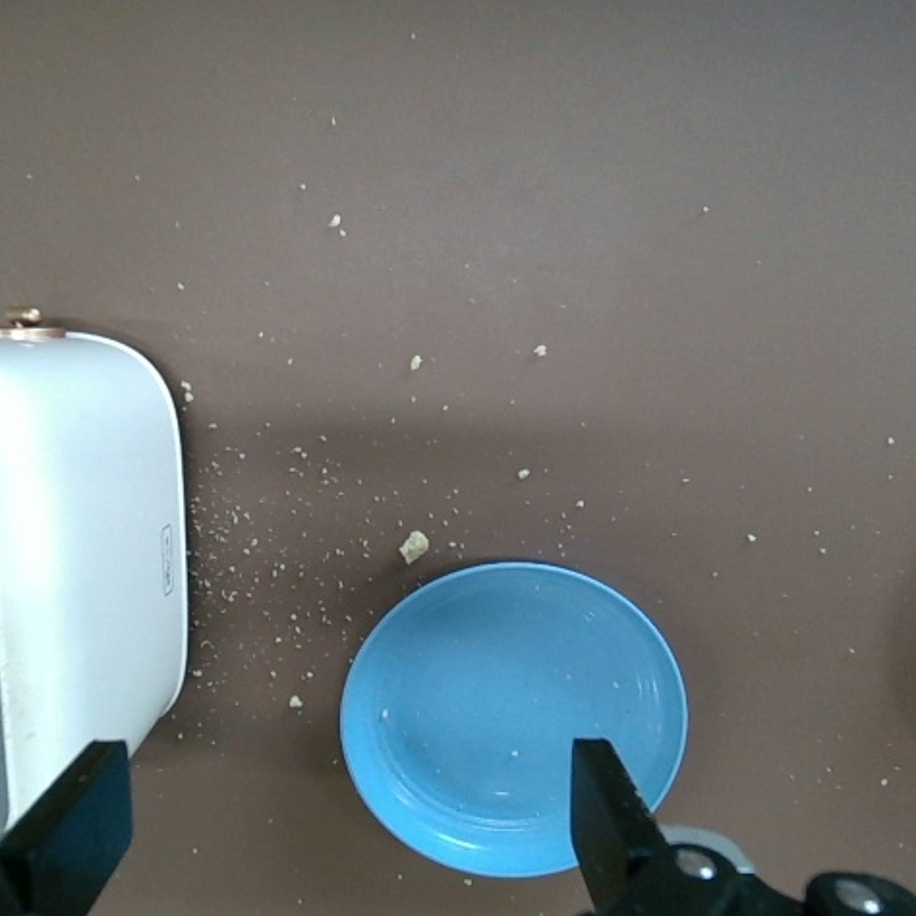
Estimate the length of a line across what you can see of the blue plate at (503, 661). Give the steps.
True size ≈ 19.7 cm
Edges: (375, 814), (649, 618)
Size in the image = √((649 − 375)² + (814 − 618)²) = 337 px
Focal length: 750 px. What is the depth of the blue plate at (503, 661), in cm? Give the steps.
Distance from the camera = focal length × true size / size in the image = 750 × 19.7 / 337 = 43.8 cm
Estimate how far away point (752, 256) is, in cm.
39.6
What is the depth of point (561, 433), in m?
0.42
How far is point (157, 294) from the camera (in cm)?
40.9
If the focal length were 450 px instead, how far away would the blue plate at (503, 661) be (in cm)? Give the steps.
Distance from the camera = focal length × true size / size in the image = 450 × 19.7 / 337 = 26.3 cm
